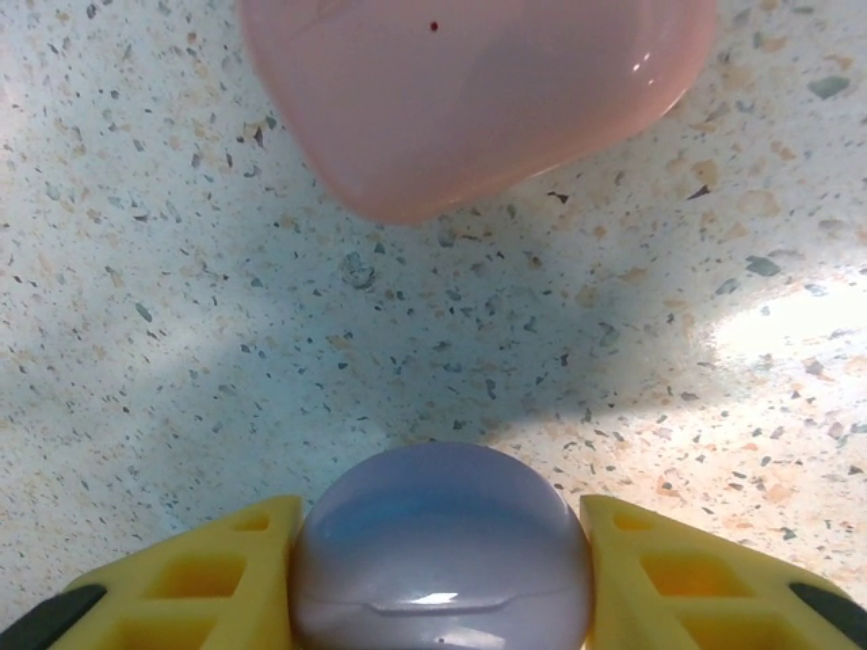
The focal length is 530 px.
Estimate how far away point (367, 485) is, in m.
0.079
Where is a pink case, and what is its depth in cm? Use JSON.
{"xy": [420, 104], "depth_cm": 6.9}
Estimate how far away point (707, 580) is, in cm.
7.1
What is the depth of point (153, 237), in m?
0.121
